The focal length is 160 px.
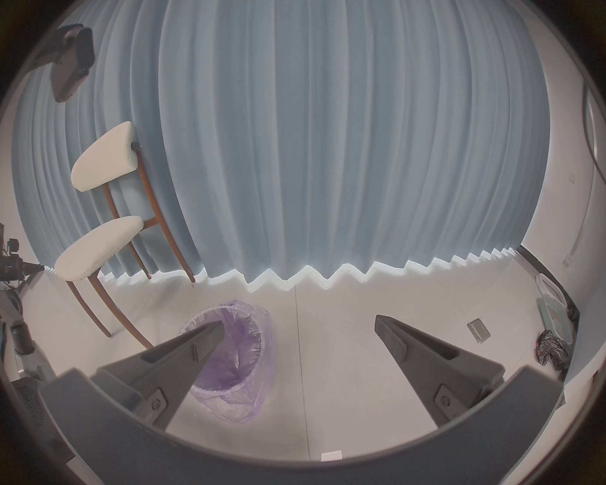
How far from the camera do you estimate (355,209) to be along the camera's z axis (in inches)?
26.55

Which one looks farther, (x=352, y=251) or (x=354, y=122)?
(x=352, y=251)

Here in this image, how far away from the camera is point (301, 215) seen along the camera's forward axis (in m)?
0.665

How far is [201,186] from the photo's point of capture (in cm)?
56.2

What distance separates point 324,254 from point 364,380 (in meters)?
0.511

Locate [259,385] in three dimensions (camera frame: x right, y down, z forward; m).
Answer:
(-0.086, 0.288, 0.258)

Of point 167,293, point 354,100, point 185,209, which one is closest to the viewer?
point 354,100

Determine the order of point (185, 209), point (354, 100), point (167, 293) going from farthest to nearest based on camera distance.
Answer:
point (167, 293)
point (185, 209)
point (354, 100)

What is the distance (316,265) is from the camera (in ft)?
2.596

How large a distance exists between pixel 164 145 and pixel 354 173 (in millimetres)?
705

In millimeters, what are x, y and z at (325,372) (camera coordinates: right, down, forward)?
(75, 426, 444)

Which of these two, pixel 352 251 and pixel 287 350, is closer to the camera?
pixel 287 350

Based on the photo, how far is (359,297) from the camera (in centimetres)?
70.3

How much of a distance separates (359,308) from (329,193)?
19.47 inches

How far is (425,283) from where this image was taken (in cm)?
73.9

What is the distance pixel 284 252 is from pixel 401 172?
0.568 m

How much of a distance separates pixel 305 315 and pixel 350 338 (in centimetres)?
20.2

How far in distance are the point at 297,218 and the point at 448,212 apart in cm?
75.5

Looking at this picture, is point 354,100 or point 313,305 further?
point 313,305

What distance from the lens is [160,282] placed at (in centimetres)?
75.0

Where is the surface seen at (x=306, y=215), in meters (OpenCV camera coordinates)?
(0.018, -0.116, 0.690)

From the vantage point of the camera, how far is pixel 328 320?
613 mm

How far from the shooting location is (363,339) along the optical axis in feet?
1.758
